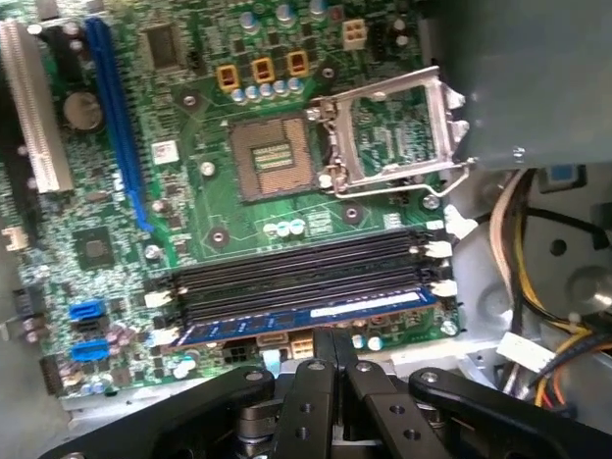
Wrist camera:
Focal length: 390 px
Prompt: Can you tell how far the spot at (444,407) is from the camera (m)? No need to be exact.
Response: 0.10 m

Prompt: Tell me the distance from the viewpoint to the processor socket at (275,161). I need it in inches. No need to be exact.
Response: 8 in

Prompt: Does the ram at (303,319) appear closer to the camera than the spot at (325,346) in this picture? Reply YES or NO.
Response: NO

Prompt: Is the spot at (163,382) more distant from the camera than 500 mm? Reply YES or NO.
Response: NO

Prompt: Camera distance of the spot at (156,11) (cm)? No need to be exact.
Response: 20 cm

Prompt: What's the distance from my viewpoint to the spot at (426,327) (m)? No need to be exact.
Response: 0.22 m

